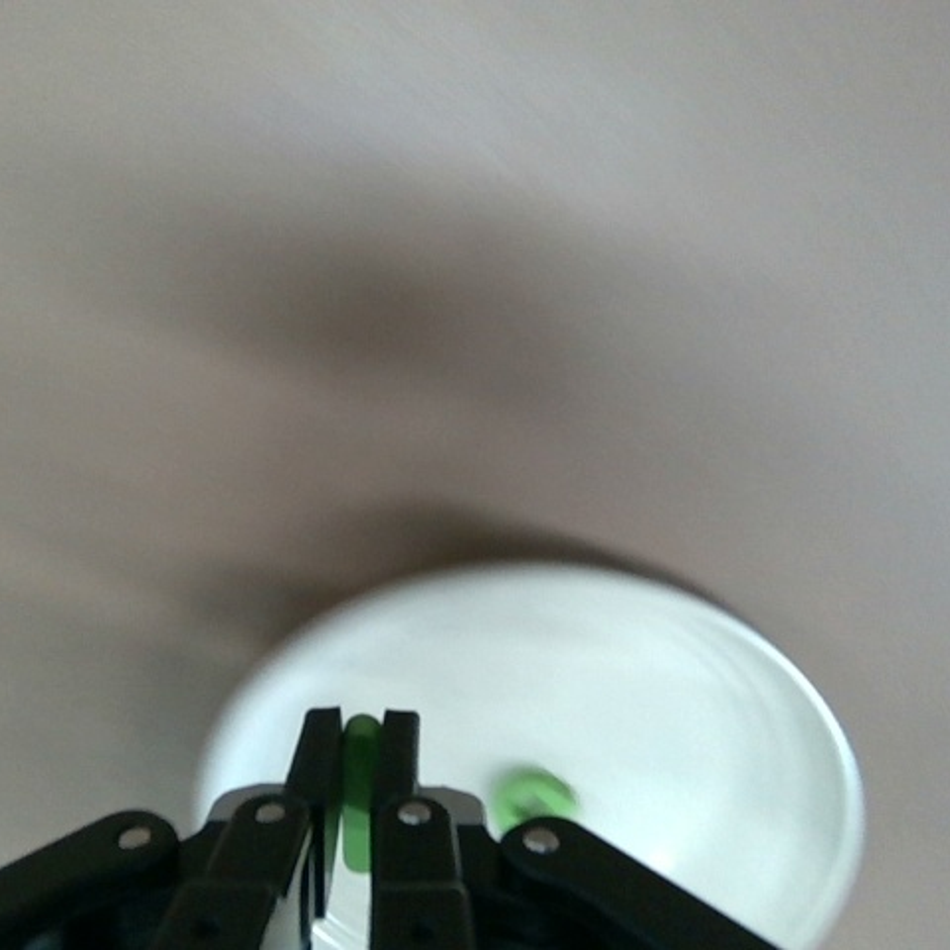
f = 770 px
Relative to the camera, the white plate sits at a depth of 9.6 inches.
